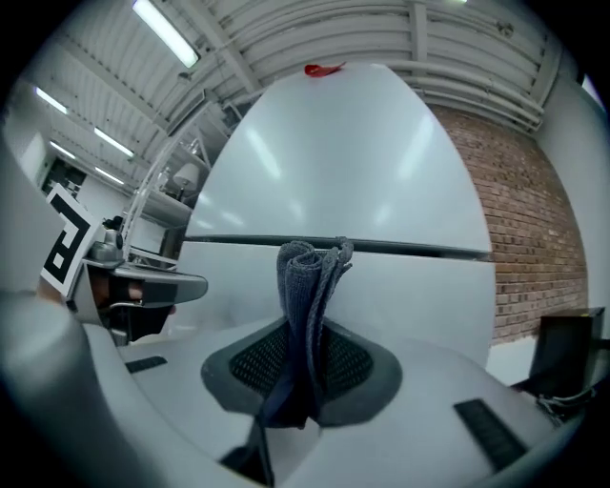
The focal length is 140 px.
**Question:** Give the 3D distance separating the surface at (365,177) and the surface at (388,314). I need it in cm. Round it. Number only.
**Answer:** 16

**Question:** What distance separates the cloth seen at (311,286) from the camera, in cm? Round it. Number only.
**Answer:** 8

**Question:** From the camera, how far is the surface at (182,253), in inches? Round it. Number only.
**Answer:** 10

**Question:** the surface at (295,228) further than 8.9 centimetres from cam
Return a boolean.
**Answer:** true

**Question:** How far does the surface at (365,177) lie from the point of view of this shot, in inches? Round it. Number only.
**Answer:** 6

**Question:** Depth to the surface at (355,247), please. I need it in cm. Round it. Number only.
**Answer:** 14

